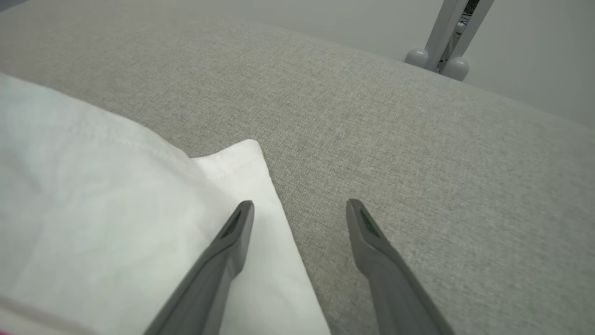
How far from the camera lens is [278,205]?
11.9 centimetres

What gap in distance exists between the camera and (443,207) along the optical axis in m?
0.120

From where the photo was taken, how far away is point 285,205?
121 mm

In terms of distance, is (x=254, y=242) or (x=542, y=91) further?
(x=542, y=91)

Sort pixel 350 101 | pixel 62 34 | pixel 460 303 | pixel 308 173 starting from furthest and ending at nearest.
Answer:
1. pixel 62 34
2. pixel 350 101
3. pixel 308 173
4. pixel 460 303

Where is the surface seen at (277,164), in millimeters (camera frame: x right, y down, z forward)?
(-12, -12, 134)

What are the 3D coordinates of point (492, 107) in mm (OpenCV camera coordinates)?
(150, -61, 170)

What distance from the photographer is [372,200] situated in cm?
12.2

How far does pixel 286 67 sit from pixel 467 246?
0.178m

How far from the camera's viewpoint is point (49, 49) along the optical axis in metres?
0.223

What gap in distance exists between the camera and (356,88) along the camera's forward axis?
0.576 feet

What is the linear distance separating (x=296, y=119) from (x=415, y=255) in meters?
0.107

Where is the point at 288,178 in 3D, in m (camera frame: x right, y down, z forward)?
(-0.005, -0.004, 0.129)

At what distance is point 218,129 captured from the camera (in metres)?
0.150

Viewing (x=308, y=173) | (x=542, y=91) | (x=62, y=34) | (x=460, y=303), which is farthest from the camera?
(x=542, y=91)

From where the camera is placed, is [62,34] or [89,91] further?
[62,34]

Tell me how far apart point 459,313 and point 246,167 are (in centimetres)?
12.3

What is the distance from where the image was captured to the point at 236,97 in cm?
16.8

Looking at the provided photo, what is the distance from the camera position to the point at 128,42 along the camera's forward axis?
219 mm

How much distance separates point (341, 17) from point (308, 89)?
0.378 meters

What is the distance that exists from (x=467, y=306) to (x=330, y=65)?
0.622 ft

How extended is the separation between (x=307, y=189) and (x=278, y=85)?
95 mm

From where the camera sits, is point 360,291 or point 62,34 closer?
point 360,291
